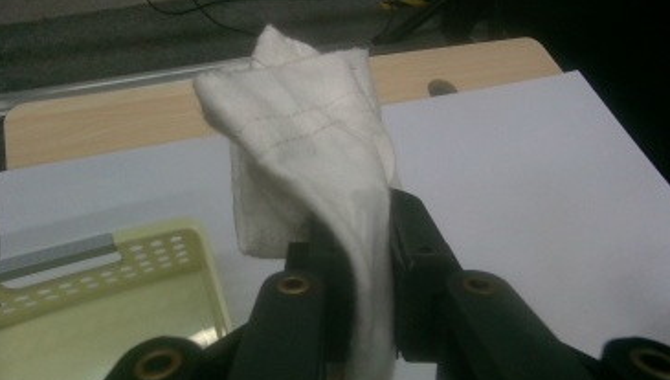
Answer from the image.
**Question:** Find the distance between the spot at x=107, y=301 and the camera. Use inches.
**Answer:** 13.5 inches

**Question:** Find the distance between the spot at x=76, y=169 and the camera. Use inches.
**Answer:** 15.5 inches

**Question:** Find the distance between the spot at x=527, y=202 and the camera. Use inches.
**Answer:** 19.8 inches

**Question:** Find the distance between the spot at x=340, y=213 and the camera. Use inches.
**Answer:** 3.4 inches

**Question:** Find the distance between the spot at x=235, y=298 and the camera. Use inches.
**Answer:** 14.6 inches

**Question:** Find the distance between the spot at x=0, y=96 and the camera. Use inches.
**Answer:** 43.3 inches

